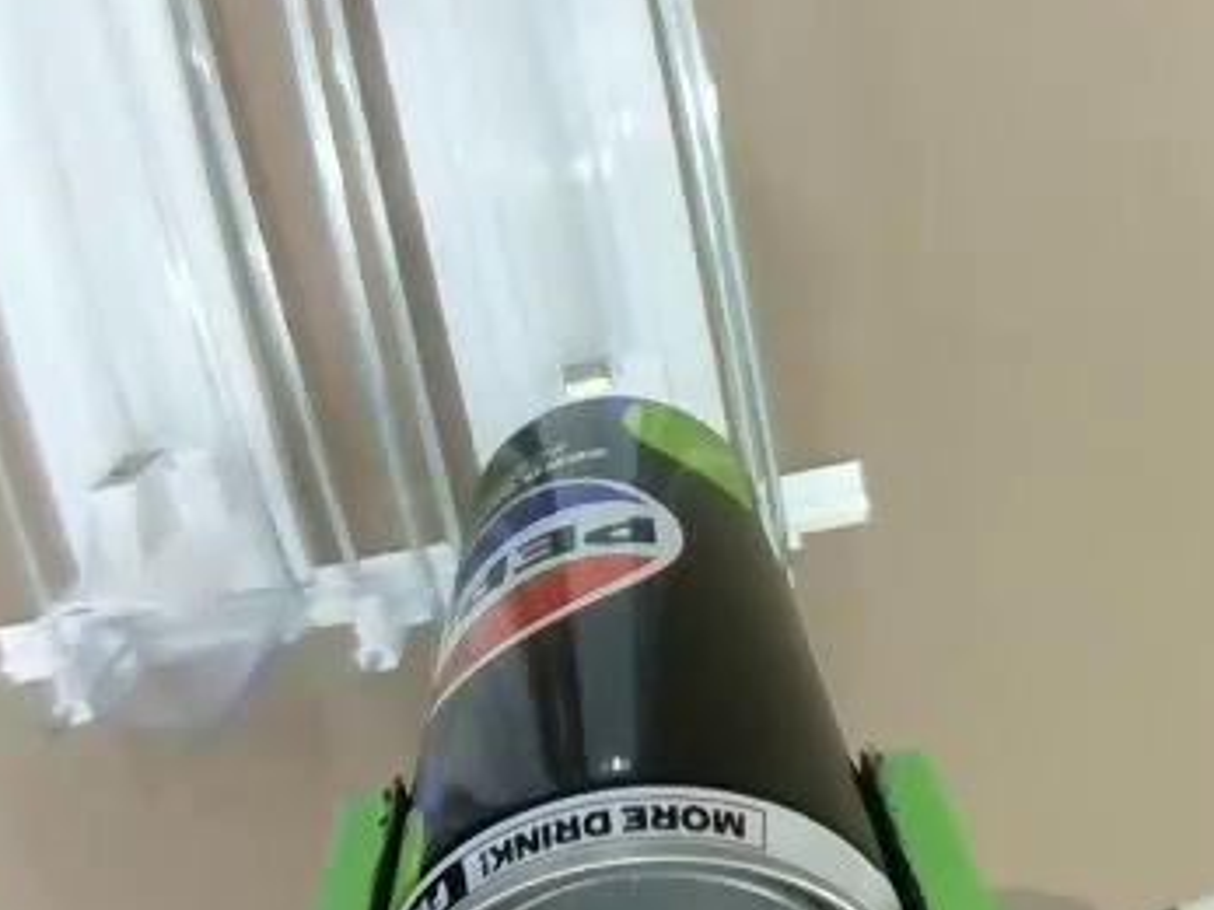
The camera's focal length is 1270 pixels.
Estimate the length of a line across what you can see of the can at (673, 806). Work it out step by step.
Physical size ≈ 4.6 cm
Edges: (414, 796), (869, 814)
Size in the image = √((869 − 414)² + (814 − 796)²) = 455 px
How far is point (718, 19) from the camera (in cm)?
30.1
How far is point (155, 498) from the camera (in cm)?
29.9
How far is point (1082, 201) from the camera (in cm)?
31.7
